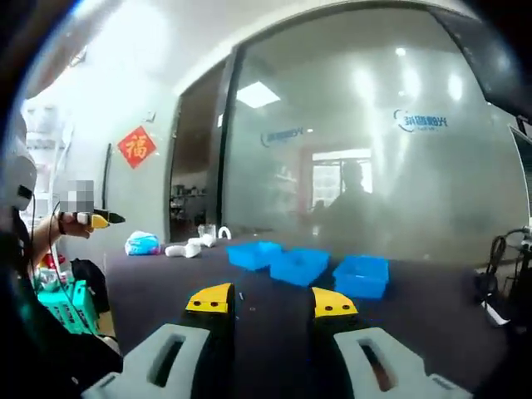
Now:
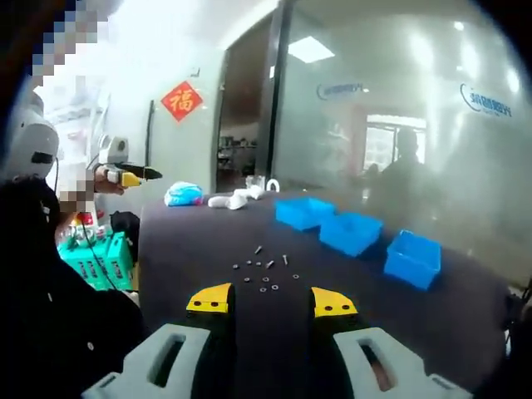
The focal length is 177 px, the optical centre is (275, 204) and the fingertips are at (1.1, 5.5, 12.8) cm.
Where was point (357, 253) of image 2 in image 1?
[309, 282]
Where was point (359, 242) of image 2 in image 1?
[309, 273]
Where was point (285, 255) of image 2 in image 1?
[241, 292]
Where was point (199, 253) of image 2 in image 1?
[162, 297]
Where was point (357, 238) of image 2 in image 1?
[307, 270]
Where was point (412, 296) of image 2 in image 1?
[367, 307]
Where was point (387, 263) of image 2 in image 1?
[337, 286]
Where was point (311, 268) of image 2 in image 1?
[266, 301]
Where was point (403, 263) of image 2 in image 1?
[351, 282]
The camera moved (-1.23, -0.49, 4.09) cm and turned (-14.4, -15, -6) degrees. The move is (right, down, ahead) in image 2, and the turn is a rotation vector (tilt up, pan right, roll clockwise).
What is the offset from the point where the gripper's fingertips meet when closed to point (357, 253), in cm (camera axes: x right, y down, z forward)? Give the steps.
Same point in image 1: (309, 282)
Lens distortion: too large to triangulate
Depth ≈ 33.6 cm
Right of the camera ≈ 17.5 cm
Down from the camera ≈ 10.3 cm
Offset = (right, down, depth) - fingertips = (17.5, 10.3, 33.6) - (1.1, 5.5, 12.8) = (16.4, 4.8, 20.8) cm
Between the fingers? no
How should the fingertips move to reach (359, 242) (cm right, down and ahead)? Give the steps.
Same point in image 1: (309, 273)
Lens distortion: small
With the camera's turn undone = (309, 273) rotated by (14.4, 15, 6) degrees = (351, 234)
Parallax in x = 351 - 359 = -8 px, too small to triangulate
Depth ≈ 33.1 cm
Right of the camera ≈ 17.4 cm
Down from the camera ≈ 7.8 cm
Offset = (right, down, depth) - fingertips = (17.4, 7.8, 33.1) - (1.1, 5.5, 12.8) = (16.3, 2.3, 20.3) cm
Between the fingers? no
